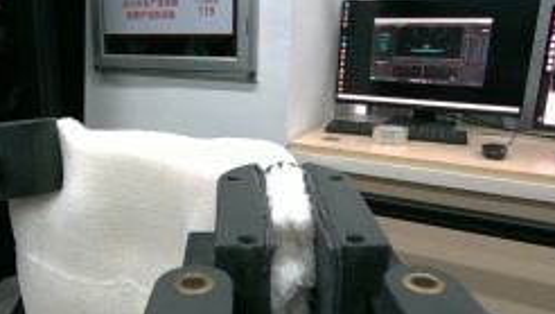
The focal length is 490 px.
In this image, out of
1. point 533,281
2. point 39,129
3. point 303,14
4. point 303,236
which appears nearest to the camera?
point 303,236

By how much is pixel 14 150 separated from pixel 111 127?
1687mm

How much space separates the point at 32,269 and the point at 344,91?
171.0cm

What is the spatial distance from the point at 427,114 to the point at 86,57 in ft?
4.024

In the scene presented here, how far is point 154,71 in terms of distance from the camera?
1.614m

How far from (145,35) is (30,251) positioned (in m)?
1.536

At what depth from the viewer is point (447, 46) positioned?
163.6 centimetres

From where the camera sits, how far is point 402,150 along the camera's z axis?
142.5 cm

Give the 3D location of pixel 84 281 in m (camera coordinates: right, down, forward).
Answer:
(-0.065, 0.042, 0.159)

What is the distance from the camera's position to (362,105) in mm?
1811

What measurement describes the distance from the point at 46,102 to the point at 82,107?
0.488ft

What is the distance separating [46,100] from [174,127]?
1.347ft

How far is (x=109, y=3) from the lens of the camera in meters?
1.627

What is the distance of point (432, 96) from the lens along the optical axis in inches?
66.55

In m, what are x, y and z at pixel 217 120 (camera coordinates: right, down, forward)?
(-0.193, -0.114, 1.556)

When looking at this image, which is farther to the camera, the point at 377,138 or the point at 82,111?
the point at 82,111

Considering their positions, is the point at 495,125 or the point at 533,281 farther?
the point at 495,125

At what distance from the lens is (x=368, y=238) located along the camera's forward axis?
78 millimetres

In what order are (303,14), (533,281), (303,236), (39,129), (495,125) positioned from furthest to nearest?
1. (495,125)
2. (303,14)
3. (533,281)
4. (39,129)
5. (303,236)

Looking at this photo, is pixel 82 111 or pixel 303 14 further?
pixel 82 111

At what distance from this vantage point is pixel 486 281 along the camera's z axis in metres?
1.360

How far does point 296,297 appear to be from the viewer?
0.287 ft

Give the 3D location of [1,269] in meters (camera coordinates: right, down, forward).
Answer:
(-1.080, 0.440, 1.814)
